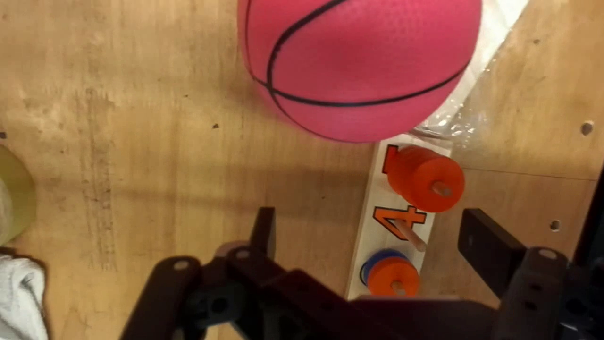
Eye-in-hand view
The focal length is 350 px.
Let me know the depth of the spot at pixel x=142, y=185. In inches, please.
9.9
Give me the depth of the spot at pixel x=39, y=33. In inches, please.
8.8
Find the real distance, not the image one, between the spot at pixel x=39, y=33 and the spot at pixel x=142, y=185. In inches, please.
4.5
